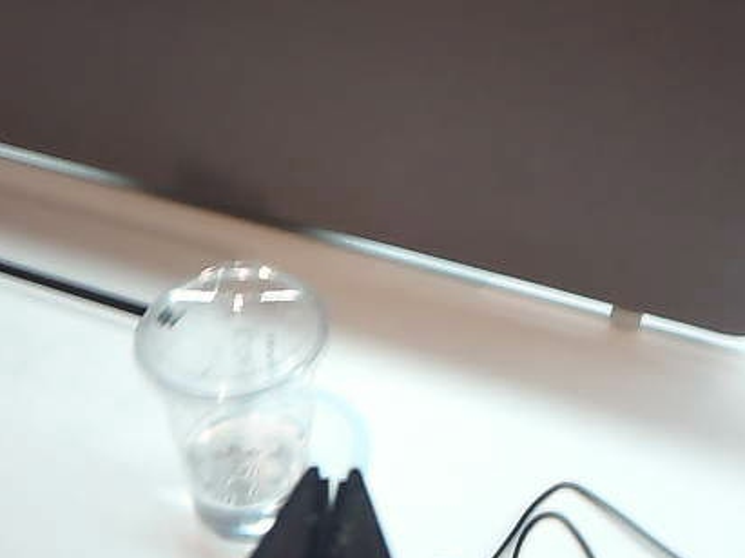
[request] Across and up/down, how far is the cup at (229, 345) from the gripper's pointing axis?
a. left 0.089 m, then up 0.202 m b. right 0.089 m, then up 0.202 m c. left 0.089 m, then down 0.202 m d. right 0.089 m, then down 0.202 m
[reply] c.
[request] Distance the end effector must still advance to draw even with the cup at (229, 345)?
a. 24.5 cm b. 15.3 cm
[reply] a.
